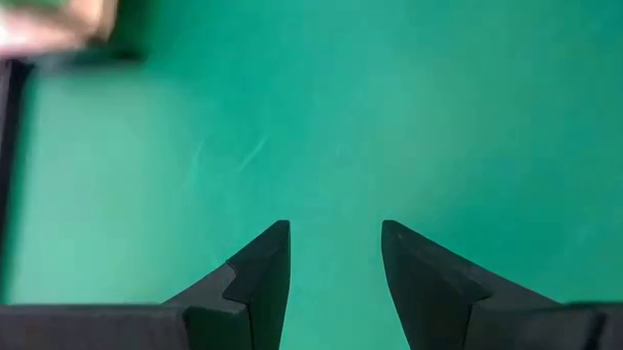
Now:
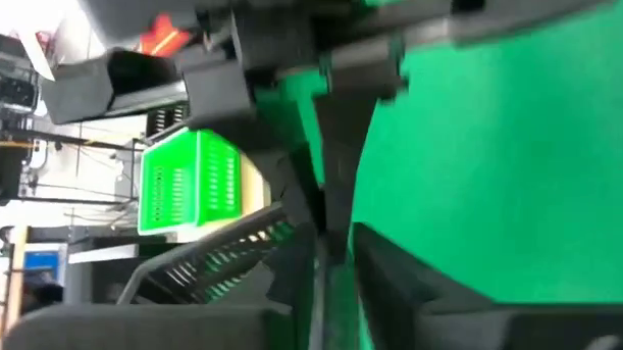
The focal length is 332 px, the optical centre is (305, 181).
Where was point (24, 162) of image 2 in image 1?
out of view
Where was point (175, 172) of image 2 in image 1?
out of view
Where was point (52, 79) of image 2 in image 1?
moved
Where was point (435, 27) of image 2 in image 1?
out of view
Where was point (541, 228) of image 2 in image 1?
[402, 48]
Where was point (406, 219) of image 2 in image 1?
[271, 36]
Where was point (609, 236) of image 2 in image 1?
[457, 57]
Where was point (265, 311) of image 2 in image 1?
on the gripper
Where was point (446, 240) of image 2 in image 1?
[307, 59]
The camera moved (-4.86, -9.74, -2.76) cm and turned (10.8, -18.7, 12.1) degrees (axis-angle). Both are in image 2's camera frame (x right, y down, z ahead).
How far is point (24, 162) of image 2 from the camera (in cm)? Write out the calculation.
Same point in image 1: out of view, so can't triangulate
Estimated depth ≈ 248.1 cm
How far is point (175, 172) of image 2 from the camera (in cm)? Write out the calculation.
Same point in image 1: out of view, so can't triangulate
Estimated depth ≈ 46.0 cm
